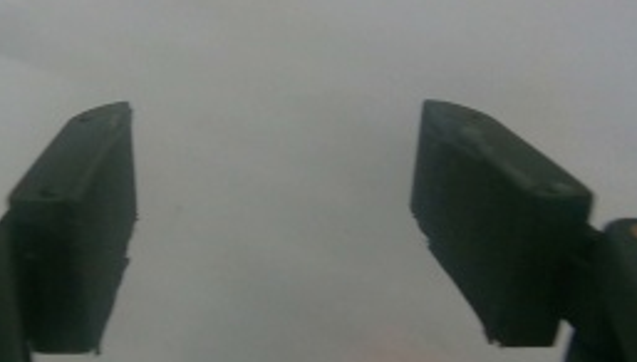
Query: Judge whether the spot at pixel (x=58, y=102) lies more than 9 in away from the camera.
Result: no
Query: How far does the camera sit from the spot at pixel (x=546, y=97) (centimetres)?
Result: Looks like 19.4 cm.
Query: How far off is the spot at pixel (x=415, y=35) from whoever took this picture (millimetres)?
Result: It's 199 mm away.
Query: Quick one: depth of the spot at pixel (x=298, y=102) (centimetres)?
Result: Its depth is about 17.9 cm.
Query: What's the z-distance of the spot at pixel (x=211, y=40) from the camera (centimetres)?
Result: That's 18.5 cm.
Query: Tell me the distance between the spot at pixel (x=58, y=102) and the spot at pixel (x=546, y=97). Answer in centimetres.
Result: I get 16.4 cm.
